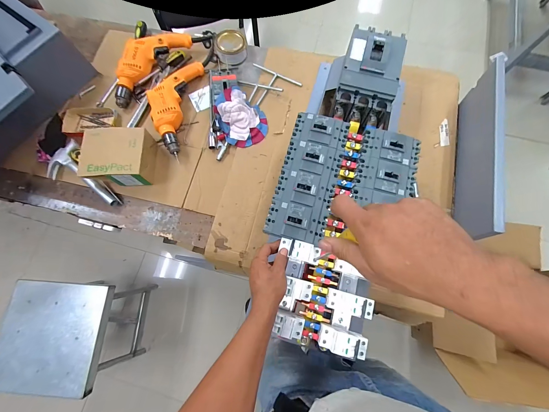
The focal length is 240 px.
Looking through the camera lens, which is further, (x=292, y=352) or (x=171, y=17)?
(x=171, y=17)

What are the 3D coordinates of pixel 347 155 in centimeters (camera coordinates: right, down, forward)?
(17.6, -12.1, 57.1)

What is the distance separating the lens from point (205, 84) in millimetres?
786

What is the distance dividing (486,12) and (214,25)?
1.934 m

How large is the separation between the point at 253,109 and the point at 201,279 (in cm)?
87.3

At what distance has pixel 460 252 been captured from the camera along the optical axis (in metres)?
0.193

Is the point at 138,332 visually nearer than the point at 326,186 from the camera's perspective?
No

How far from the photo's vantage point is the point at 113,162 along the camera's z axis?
62.4 centimetres

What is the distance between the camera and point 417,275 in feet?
0.652

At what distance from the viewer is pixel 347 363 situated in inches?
29.66

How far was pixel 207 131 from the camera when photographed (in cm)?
75.3

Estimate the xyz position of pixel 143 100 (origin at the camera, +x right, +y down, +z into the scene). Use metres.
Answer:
(-0.424, -0.341, 0.771)

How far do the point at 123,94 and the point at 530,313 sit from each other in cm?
96.5

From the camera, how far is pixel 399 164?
0.527 meters

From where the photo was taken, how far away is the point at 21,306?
2.830 feet

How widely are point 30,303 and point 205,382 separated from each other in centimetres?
97.7

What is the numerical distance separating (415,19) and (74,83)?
2.258m

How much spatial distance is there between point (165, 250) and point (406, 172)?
1400 millimetres

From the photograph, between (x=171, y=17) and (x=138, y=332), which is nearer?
(x=138, y=332)

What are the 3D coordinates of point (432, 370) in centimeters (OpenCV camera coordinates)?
(67.0, 69.8, 101.5)

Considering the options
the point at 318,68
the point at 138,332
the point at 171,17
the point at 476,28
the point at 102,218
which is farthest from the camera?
the point at 476,28

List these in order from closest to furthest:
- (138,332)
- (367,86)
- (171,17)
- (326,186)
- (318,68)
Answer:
1. (326,186)
2. (367,86)
3. (318,68)
4. (138,332)
5. (171,17)

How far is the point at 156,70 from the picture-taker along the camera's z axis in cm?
77.6
